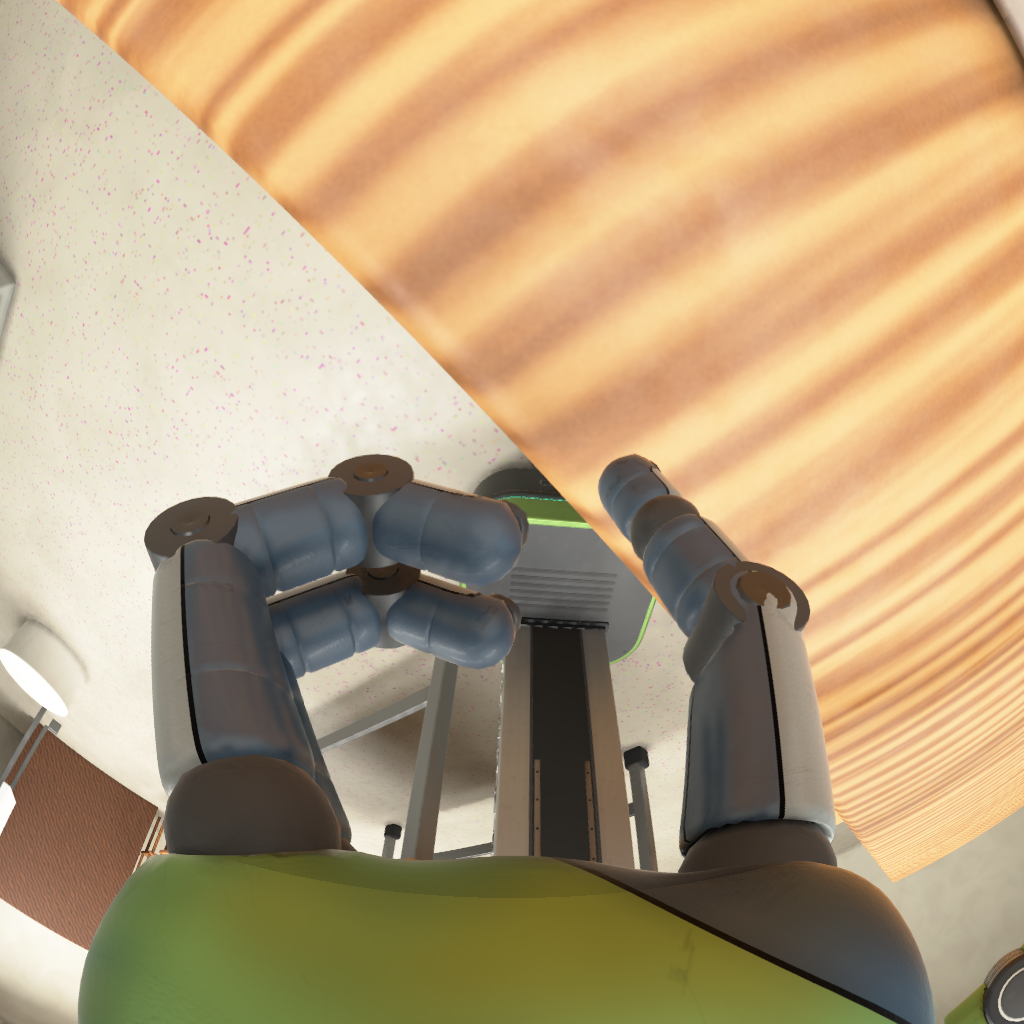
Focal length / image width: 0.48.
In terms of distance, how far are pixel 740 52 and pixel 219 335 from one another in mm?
1301

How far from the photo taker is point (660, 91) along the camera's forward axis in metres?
0.123

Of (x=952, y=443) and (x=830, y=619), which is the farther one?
(x=830, y=619)

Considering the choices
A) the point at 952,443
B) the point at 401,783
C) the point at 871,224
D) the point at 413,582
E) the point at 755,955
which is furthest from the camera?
the point at 401,783

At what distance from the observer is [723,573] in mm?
85

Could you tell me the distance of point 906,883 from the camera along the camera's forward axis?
2.748 metres

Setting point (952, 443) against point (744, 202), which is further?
point (952, 443)

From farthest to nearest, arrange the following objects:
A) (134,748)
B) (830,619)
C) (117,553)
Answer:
(134,748) > (117,553) > (830,619)

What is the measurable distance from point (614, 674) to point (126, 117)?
7.725ft

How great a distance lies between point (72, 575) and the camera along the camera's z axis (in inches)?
62.32

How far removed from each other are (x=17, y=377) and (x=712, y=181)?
83.16 inches

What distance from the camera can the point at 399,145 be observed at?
138mm

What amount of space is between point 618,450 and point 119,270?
1493 mm

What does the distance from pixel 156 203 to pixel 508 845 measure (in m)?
1.643

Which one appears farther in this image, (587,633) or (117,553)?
(117,553)

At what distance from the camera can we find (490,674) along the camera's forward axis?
170.5 centimetres

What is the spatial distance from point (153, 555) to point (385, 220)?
0.146 m

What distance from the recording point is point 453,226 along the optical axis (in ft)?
0.508

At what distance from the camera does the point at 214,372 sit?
3.657ft

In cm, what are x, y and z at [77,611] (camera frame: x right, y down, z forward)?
(-214.1, 49.0, 171.9)

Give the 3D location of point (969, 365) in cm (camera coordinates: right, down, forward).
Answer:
(23.1, -7.4, 16.4)

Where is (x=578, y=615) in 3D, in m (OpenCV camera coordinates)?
(0.163, 0.253, 1.178)

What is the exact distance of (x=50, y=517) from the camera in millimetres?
1411
